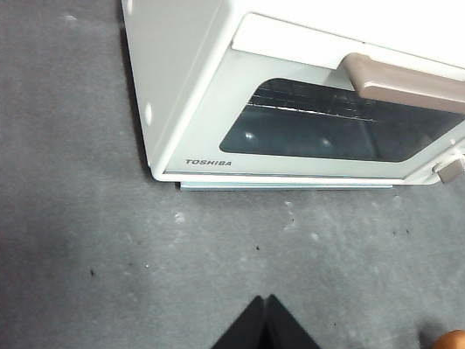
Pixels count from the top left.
**Question:** Robot self-check: advance 31 centimeters in gripper direction; still short of the beige door handle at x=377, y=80? Reply YES or NO.
**Answer:** NO

**Question:** Based on the wrist camera, what up or down move of the end effector aligns it with the beige door handle?
**Answer:** 6.0 centimeters up

**Question:** The gripper needs to line up with the beige door handle; what side-to-side move does that take?
**Answer:** 6.6 centimeters to the right

